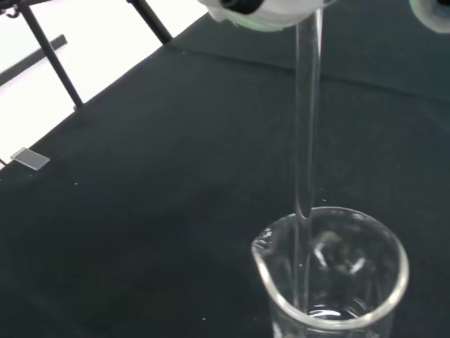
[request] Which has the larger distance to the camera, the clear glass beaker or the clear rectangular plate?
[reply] the clear rectangular plate
